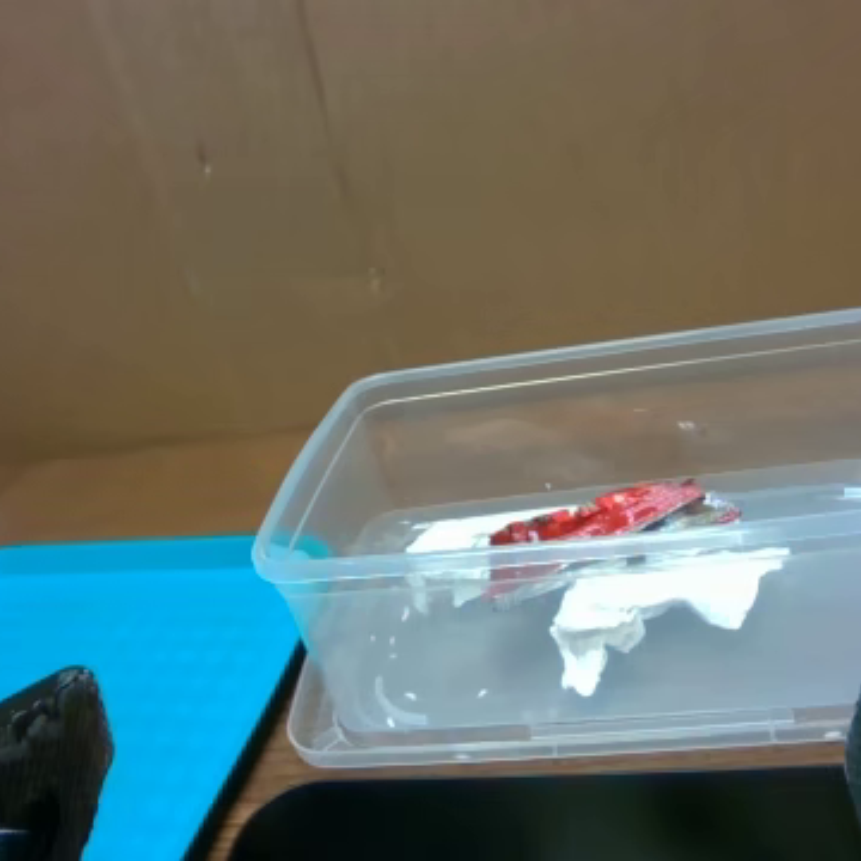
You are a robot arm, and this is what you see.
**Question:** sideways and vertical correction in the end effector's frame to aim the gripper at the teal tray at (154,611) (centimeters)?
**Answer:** left: 19.0 centimeters; down: 21.6 centimeters

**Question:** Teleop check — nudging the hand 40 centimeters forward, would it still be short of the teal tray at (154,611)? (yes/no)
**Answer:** no

